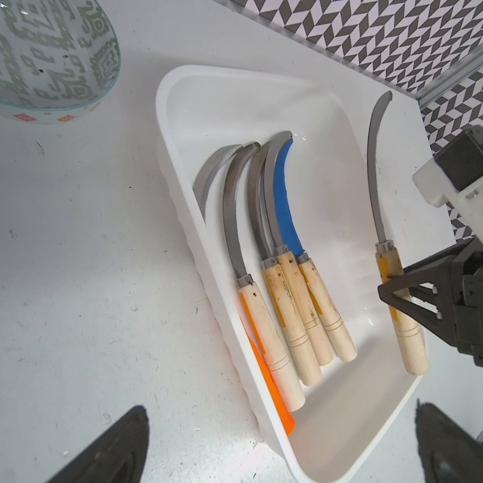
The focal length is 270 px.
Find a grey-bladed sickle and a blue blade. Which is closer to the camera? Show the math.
Grey-bladed sickle: at (215, 162), depth ≈ 30.7 cm
Blue blade: at (279, 186), depth ≈ 34.5 cm
Depths: 30.7 < 34.5
Closer: grey-bladed sickle
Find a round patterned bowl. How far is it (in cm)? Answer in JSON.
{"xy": [30, 56], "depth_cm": 21.0}
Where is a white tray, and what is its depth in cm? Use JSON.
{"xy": [218, 108], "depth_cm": 28.9}
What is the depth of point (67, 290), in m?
0.207
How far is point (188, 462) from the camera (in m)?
0.231
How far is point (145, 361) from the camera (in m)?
0.227
